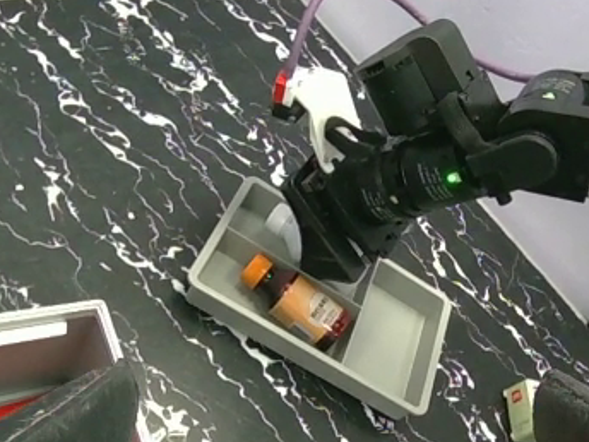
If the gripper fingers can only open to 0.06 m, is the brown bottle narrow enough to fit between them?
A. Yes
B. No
A.
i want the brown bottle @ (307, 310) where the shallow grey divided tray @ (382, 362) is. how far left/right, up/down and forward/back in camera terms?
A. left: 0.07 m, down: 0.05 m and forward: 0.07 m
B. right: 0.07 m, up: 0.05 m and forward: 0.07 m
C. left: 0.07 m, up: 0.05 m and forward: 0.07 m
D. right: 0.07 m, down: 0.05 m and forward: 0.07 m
D.
